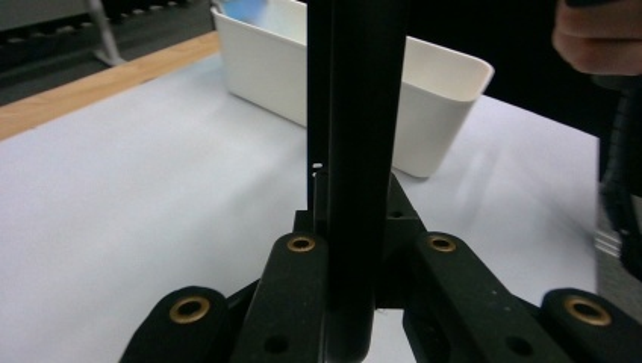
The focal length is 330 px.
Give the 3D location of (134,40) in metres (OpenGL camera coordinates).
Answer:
(-1.067, 0.810, -1.860)

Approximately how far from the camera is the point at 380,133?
0.209ft

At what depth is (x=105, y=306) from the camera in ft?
0.689

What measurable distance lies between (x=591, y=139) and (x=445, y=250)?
0.470 m

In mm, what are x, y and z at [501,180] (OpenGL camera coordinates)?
(187, 1, -339)

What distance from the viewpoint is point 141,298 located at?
21.5 cm

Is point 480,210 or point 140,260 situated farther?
point 480,210

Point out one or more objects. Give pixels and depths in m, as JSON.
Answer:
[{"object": "case", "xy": [356, 136], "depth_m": 0.064}, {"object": "tray", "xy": [445, 97], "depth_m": 0.257}]

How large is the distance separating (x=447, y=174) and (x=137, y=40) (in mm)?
2091

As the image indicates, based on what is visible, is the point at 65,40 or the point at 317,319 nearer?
the point at 317,319

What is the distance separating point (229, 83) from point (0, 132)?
24.1 centimetres

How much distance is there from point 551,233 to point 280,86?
0.963 feet

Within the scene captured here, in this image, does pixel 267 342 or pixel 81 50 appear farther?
pixel 81 50

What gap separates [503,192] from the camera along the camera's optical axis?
0.325 metres

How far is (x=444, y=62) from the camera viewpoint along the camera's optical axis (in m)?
0.331

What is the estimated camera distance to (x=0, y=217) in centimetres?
24.9

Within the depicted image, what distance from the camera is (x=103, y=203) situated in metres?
0.267

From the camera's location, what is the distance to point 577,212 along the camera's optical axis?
1.041 ft
